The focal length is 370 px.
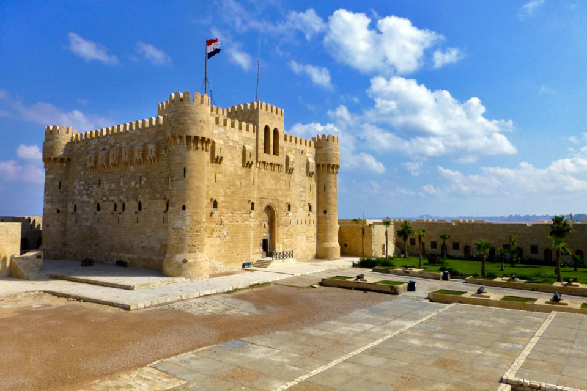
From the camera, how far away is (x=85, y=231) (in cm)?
3075

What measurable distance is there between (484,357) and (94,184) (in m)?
30.0

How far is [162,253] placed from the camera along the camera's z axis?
25.5 m

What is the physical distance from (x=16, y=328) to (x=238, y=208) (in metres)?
16.7

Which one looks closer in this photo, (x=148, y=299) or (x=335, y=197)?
(x=148, y=299)

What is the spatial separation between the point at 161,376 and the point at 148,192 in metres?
18.8

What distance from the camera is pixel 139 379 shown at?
9.70 m

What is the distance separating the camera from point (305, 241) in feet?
119

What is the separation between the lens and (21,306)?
1767 cm

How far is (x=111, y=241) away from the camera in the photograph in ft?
95.0

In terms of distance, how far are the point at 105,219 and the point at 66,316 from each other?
1491cm

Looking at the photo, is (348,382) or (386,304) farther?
(386,304)

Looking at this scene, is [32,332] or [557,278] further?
[557,278]

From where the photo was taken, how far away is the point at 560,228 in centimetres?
3047

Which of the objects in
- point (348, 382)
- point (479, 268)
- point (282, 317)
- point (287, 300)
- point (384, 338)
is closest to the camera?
point (348, 382)

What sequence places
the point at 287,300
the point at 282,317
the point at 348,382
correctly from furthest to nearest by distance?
the point at 287,300 → the point at 282,317 → the point at 348,382

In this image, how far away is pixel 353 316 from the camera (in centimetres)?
1636

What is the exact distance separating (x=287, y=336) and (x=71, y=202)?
2673cm

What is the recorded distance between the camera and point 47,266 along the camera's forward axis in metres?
27.1

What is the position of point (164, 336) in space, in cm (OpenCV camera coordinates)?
(-462, 508, 1330)

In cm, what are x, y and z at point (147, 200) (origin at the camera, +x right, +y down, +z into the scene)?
(-1051, 33, 2670)

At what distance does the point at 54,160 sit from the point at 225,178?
52.1 ft

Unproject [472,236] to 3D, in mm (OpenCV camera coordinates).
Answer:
(21307, 4900, 44000)
